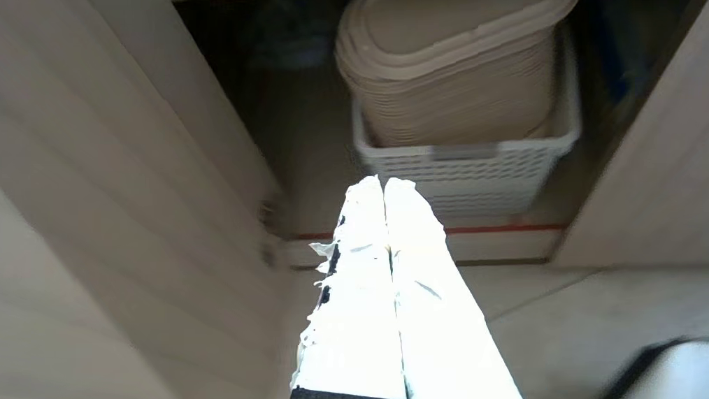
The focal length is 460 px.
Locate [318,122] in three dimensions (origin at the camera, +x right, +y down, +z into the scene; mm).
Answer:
(-69, -145, 868)

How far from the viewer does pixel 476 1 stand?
18.32 inches

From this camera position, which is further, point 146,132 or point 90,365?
point 146,132

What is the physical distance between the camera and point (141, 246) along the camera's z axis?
38.3cm

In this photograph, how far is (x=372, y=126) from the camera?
1.921 ft

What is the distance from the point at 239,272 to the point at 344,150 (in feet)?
1.118

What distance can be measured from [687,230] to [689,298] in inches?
7.15

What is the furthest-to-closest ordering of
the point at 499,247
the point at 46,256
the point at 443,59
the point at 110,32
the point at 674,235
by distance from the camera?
the point at 499,247
the point at 674,235
the point at 443,59
the point at 110,32
the point at 46,256

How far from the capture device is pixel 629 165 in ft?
1.459

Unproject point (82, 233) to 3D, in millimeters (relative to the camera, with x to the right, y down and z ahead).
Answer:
(-197, 24, 321)

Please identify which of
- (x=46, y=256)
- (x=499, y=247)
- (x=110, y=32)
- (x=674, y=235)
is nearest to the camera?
(x=46, y=256)

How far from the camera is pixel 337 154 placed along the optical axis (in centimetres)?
81.9

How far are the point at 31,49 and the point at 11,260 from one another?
0.133m

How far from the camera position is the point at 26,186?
10.96 inches

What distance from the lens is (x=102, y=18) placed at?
344 mm

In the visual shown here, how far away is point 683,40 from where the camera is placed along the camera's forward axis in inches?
12.23

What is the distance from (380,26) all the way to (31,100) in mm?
330

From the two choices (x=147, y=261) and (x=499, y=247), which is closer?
(x=147, y=261)

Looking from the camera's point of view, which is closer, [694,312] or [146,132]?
[146,132]

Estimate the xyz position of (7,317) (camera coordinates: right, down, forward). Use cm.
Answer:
(-21.2, 7.2, 26.6)

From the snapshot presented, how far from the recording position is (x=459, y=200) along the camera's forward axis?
673 mm

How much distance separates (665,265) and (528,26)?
49.2 centimetres

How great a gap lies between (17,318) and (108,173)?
121mm
